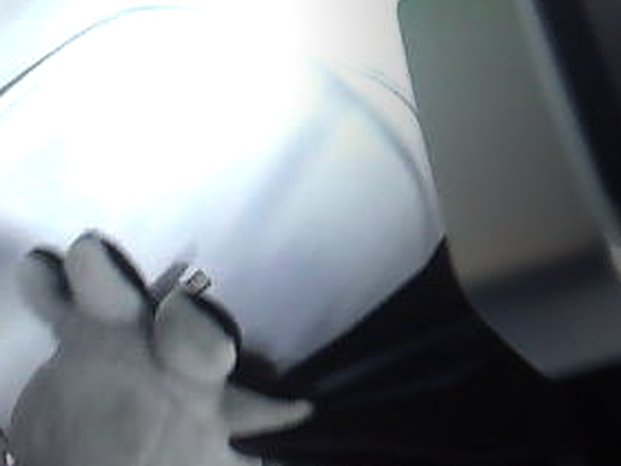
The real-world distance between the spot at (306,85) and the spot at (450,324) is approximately 12.9 centimetres.
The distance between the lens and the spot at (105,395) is 22.4 centimetres.
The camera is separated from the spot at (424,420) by 21.3 centimetres.
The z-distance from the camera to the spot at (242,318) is 35.4 centimetres.
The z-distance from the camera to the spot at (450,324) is 22.1 centimetres.
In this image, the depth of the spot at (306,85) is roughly 32.7 centimetres.
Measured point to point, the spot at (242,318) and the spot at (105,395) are 13.2 centimetres apart.
